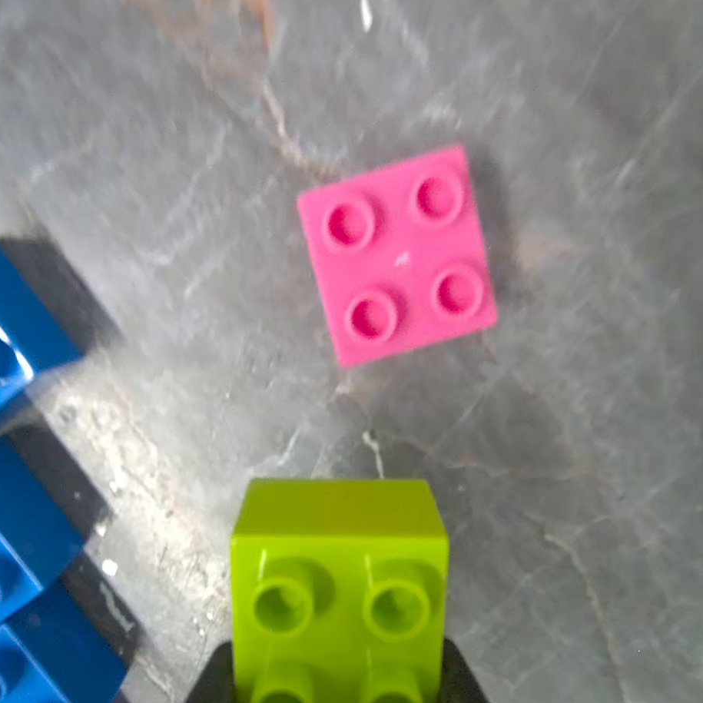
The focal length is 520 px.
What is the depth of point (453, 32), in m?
0.108
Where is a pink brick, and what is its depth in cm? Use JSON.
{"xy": [392, 227], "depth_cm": 9.6}
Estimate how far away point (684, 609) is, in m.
0.130
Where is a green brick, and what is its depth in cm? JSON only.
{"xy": [341, 551], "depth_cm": 7.4}
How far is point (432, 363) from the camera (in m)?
0.120
